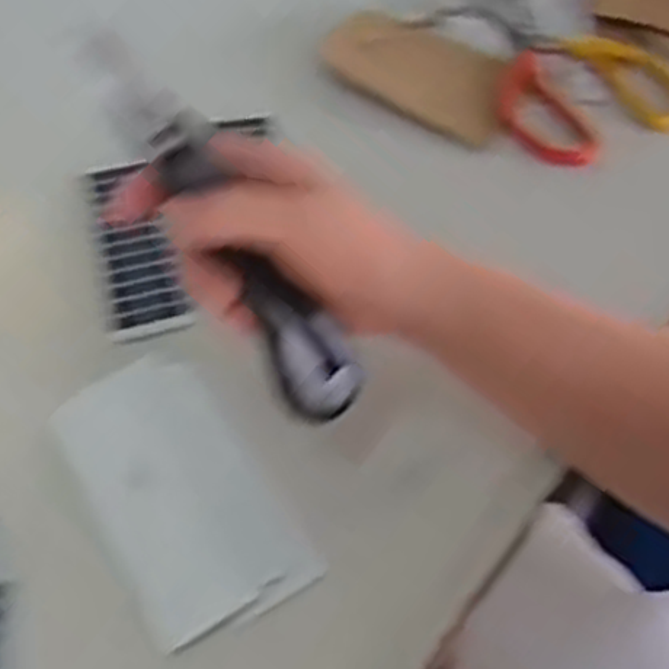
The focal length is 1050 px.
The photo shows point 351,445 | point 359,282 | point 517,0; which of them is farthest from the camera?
point 517,0

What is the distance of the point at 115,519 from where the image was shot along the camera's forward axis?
474 millimetres

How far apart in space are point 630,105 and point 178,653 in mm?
414

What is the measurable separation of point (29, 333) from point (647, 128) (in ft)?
1.235

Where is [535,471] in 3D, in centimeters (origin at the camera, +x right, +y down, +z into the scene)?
(9.0, 6.0, 46.9)

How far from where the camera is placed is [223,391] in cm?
50.5

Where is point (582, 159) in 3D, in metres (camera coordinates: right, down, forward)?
(0.148, -0.105, 0.611)

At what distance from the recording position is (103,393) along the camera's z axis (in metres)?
0.518

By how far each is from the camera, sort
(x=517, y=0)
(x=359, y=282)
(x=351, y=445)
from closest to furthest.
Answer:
(x=359, y=282) → (x=351, y=445) → (x=517, y=0)

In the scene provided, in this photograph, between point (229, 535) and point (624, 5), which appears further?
point (624, 5)

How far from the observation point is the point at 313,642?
0.446 metres

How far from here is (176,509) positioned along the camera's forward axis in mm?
473

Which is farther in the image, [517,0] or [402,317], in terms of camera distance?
[517,0]

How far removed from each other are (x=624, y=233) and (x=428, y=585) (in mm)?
252

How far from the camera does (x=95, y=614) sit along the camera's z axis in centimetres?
45.2

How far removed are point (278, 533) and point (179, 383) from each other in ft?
0.316

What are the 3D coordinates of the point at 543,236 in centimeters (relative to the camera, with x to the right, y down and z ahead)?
(12.5, -5.9, 61.7)

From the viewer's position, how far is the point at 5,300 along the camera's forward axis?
569mm

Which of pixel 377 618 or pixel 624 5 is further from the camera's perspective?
pixel 624 5

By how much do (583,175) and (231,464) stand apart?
0.275m

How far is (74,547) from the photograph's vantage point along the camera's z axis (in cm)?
46.9

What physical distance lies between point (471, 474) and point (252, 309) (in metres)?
0.124

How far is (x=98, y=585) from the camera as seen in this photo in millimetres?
459
